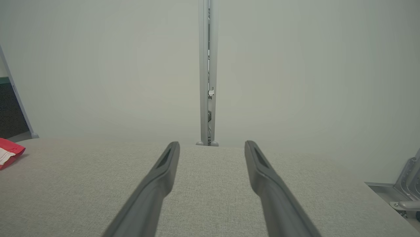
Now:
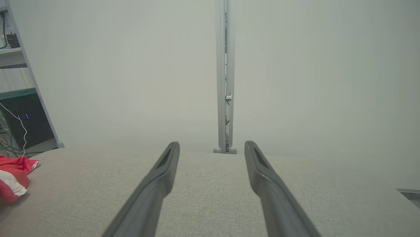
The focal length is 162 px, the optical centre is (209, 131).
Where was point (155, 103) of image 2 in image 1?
[137, 96]
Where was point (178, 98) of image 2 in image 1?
[160, 91]
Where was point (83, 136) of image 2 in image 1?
[60, 128]
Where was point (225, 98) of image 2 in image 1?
[208, 94]
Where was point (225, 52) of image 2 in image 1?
[208, 47]
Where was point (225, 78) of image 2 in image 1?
[208, 73]
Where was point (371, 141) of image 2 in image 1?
[342, 138]
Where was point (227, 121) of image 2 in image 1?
[209, 116]
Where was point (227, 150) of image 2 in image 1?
[209, 144]
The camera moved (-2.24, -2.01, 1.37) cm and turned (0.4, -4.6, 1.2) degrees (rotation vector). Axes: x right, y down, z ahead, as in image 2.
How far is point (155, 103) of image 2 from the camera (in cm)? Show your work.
Same point in image 1: (137, 96)
Lens distortion: small
Corrected for the turn = (137, 96) rotated by (-0.4, 4.6, -1.2) degrees = (151, 100)
Disparity in x = 151 - 155 = -4 px, too small to triangulate
Depth by eye ≈ 76.9 cm
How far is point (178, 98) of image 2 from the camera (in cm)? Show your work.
Same point in image 1: (160, 91)
Lens distortion: small
Corrected for the turn = (160, 91) rotated by (-0.4, 4.6, -1.2) degrees = (173, 94)
Disparity in x = 173 - 178 = -5 px, too small to triangulate
Depth by eye ≈ 74.1 cm
